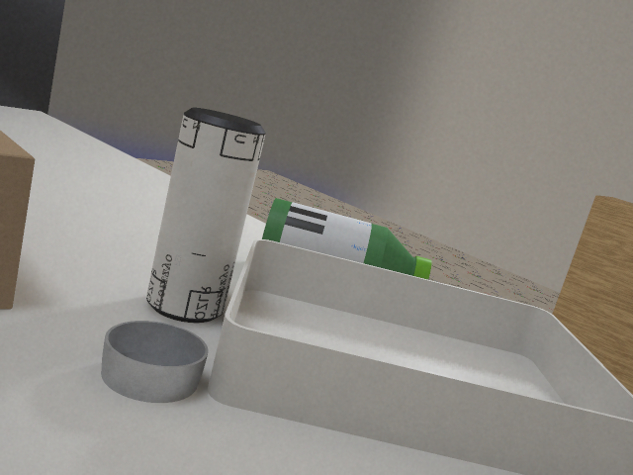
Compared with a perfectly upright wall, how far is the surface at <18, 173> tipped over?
0°.
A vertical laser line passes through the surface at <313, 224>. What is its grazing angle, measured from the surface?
48°.
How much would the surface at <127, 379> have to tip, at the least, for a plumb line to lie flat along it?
4°.
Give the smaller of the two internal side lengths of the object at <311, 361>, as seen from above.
17.7 centimeters.
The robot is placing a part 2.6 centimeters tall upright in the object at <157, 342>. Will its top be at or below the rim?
No.
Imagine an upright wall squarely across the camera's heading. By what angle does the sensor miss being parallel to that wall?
14°.
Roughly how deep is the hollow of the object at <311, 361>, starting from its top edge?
4.1 centimeters.
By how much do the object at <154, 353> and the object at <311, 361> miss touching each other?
0.4 centimeters.
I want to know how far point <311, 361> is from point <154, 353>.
9.5 centimeters.
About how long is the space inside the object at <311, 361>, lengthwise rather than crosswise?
23.5 centimeters.
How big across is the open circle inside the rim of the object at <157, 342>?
5.0 centimeters.
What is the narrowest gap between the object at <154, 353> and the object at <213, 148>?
5.0 centimeters.
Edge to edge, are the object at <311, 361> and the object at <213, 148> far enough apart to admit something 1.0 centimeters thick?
No.
